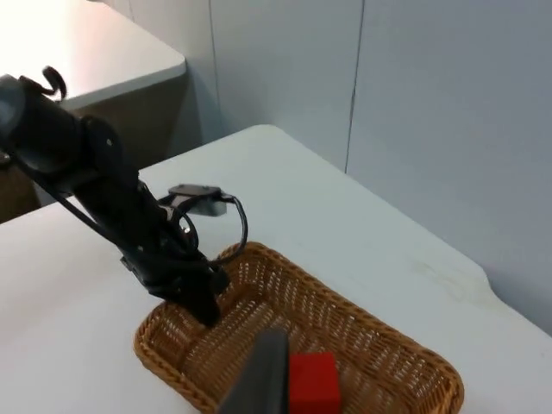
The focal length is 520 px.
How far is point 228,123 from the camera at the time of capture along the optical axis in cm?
112.2

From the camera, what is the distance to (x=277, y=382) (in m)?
0.089

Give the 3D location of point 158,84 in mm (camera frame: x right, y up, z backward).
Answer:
(-266, 312, -1202)

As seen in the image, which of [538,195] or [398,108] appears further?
[398,108]

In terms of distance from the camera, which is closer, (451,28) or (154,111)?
(451,28)

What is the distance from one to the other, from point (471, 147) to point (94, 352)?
508 millimetres

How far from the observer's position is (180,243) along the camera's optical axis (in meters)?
0.523

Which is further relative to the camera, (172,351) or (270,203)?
(270,203)

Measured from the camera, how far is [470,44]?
595 millimetres

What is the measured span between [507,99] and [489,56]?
0.051 metres

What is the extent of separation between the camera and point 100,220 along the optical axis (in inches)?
18.78

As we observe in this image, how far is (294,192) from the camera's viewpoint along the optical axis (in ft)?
2.716

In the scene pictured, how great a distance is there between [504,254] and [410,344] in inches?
8.68

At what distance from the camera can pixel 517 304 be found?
69.0 centimetres

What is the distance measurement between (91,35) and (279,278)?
0.928 m

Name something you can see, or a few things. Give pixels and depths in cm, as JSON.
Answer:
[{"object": "cube", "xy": [311, 383], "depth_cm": 49.8}, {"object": "basket", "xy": [371, 332], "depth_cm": 55.6}]

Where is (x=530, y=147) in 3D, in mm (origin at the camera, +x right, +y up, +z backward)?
(281, 83, -586)

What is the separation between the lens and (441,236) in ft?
2.462
